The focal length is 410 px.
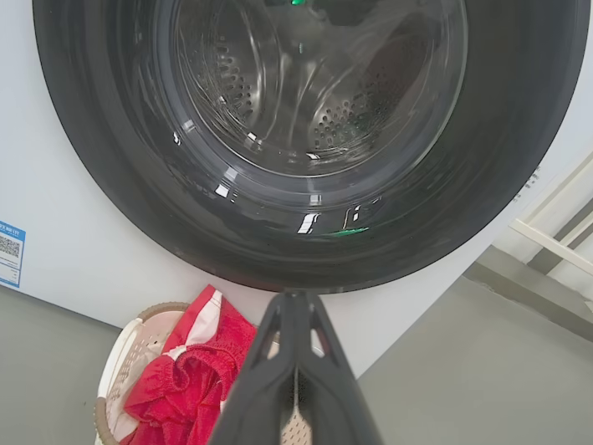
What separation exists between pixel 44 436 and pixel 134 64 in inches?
18.53

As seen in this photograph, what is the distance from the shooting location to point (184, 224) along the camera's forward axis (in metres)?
0.535

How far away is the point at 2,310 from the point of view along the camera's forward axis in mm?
582

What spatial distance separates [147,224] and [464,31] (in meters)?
0.423

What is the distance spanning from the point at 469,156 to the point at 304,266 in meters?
0.237

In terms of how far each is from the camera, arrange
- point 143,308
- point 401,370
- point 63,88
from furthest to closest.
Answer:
point 401,370 > point 143,308 > point 63,88

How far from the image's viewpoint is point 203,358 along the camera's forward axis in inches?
19.44

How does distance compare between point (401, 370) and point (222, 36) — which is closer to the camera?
point (222, 36)

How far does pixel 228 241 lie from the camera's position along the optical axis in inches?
21.32

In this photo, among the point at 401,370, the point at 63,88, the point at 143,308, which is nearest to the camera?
the point at 63,88

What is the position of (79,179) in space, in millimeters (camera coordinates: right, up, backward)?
(-271, 54, -514)

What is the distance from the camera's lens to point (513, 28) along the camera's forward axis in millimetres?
404

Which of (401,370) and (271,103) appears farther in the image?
(401,370)

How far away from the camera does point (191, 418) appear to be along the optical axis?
49.8 centimetres

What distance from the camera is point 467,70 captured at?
0.441 meters

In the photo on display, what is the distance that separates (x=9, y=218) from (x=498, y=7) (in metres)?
0.632

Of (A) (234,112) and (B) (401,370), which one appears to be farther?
(B) (401,370)

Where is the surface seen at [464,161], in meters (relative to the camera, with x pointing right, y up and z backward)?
(0.189, 0.067, -0.464)

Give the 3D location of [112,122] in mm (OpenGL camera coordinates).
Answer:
(-215, 117, -488)

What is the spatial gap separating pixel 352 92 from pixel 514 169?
206 mm

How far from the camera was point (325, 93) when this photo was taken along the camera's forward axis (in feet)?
1.701

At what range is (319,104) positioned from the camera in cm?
52.6

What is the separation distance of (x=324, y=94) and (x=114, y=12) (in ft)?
0.810
